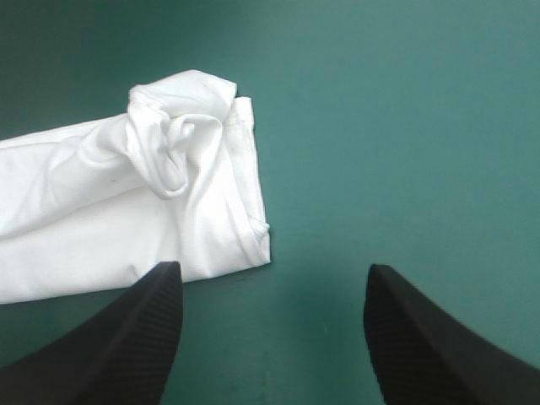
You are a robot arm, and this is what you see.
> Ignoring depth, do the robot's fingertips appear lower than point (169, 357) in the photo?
No.
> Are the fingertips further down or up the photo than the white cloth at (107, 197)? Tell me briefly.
In the photo, the fingertips appear further down.
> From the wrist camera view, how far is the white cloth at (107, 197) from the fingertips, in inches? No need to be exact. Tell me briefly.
Roughly 10 inches.
